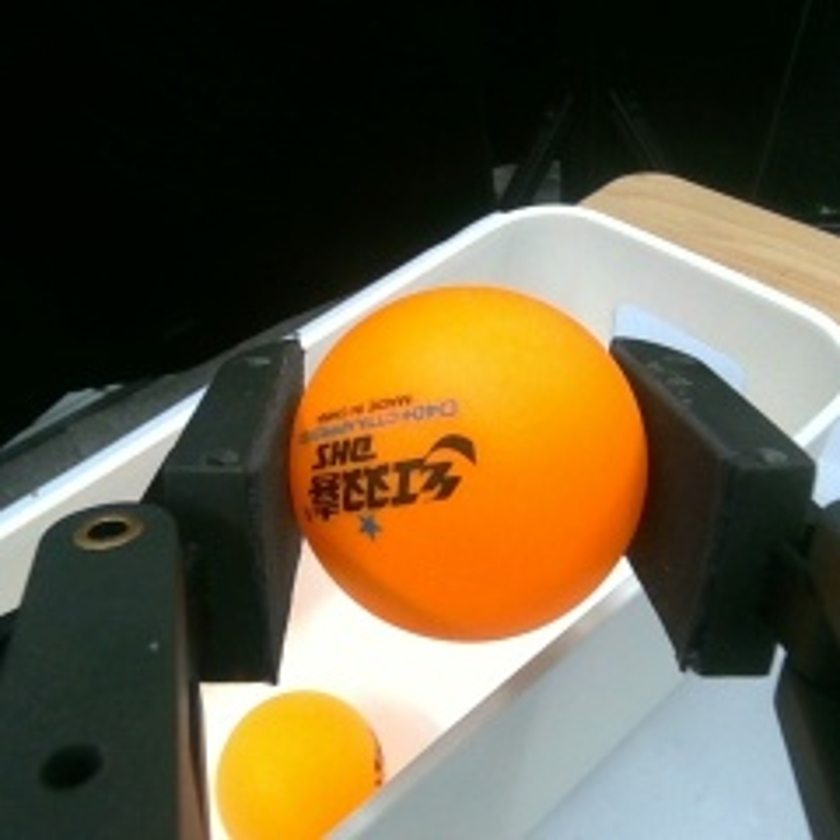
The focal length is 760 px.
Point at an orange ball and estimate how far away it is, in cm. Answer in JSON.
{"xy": [470, 449], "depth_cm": 7.6}
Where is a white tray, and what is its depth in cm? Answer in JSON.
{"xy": [498, 715], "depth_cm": 11.7}
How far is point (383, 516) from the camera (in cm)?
7.8
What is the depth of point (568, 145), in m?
1.378
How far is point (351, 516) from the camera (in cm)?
7.9
